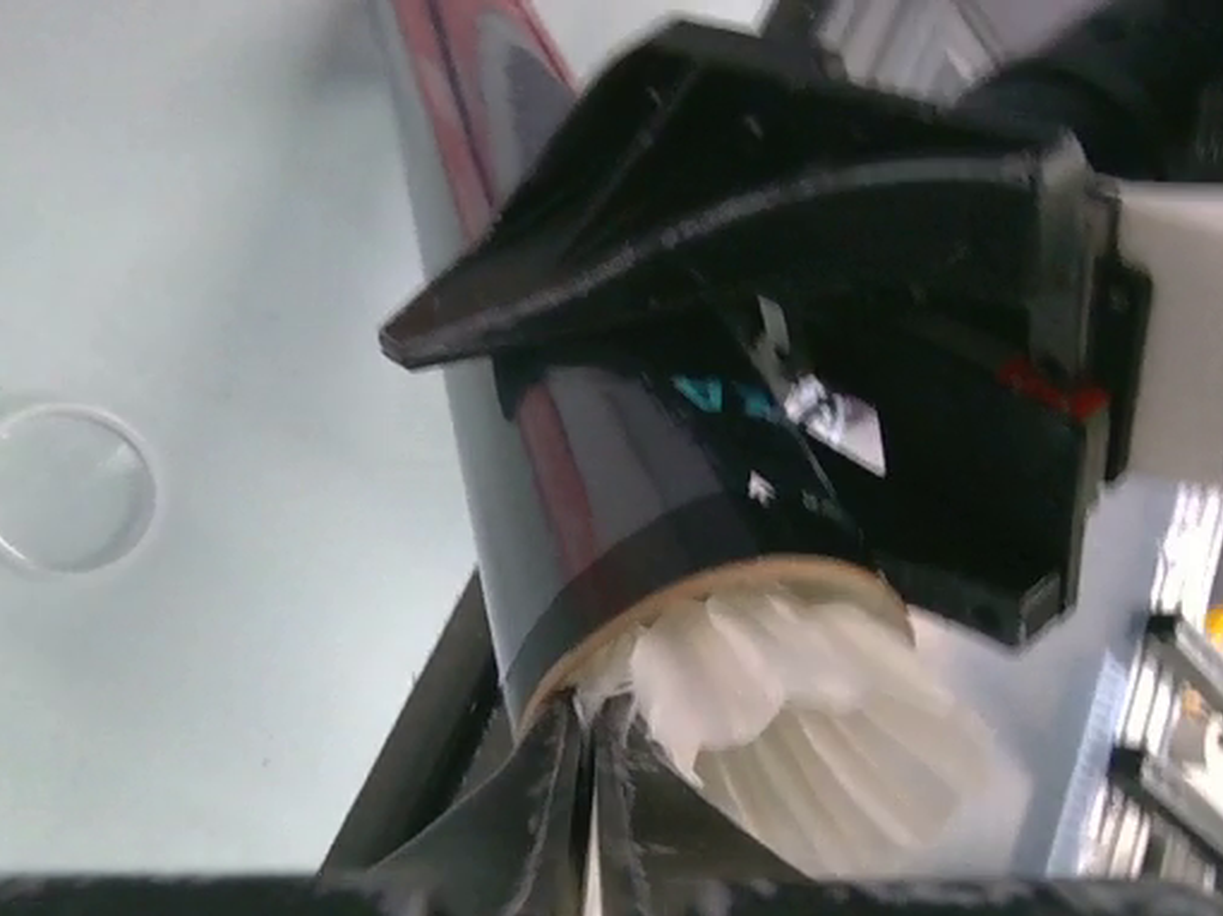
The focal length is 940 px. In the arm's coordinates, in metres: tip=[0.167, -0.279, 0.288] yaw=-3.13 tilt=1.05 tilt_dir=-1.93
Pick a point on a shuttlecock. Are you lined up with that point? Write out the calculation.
Shuttlecock: at (826, 720)
Where the gripper would land if it went straight down: (584, 694)
Gap right in the picture ≈ 0.028 m
Gap up in the picture ≈ -0.004 m
Picture right, in the arm's axes = (cos(yaw), sin(yaw)) = (cos(-3.13), sin(-3.13)) = (-1.000, -0.012)
Picture up, in the arm's axes = (-sin(yaw), cos(yaw)) = (0.012, -1.000)
Move = gap right × picture right + gap up × picture up = 0.028 × (-1.000, -0.012) + (-0.004) × (0.012, -1.000) = (-0.028, 0.004) m
Goal = tip + move = (0.167, -0.279) + (-0.028, 0.004) = (0.139, -0.275) m
Length of the move = √((-0.028)² + 0.004²) = 0.028 m
Lined up (within 0.02 m)? 0.028 ≥ 0.02, so no
